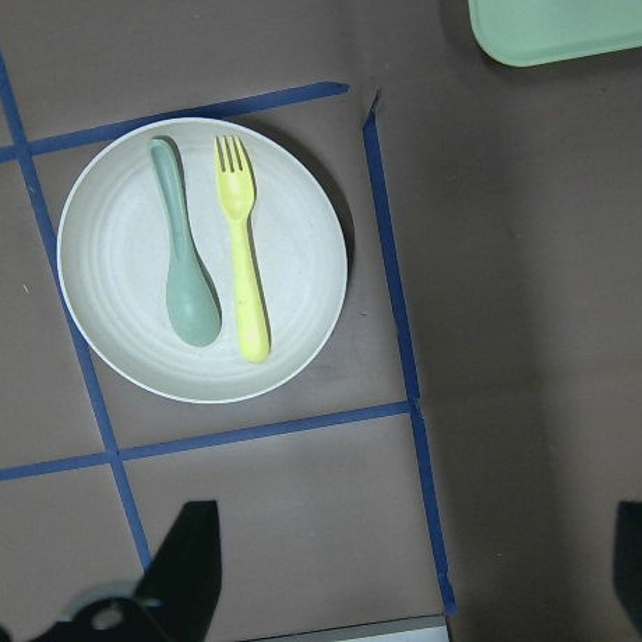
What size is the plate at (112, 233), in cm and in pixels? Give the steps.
Actual span ~ 20.1 cm
Edge pixels: (57, 260), (345, 260)
Span in the image = 345 - 57 = 288 px
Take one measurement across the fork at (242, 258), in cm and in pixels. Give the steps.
Actual span ~ 16.0 cm
Edge pixels: (231, 137), (252, 361)
Span in the image = sqrt((252 - 231)**2 + (361 - 137)**2) = 225 px
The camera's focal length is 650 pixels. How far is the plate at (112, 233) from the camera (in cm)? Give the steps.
Distance = focal length * actual span / span in the image = 650 * 20.1 / 288 = 45.4 cm
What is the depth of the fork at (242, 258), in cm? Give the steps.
Distance = focal length * actual span / span in the image = 650 * 16.0 / 225 = 46.2 cm
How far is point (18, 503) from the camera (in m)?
0.533
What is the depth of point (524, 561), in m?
0.542
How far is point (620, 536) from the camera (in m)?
0.133
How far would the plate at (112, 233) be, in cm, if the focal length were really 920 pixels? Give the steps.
Distance = focal length * actual span / span in the image = 920 * 20.1 / 288 = 64.2 cm
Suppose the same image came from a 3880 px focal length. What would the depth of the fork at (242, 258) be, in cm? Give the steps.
Distance = focal length * actual span / span in the image = 3880 * 16.0 / 225 = 275.9 cm
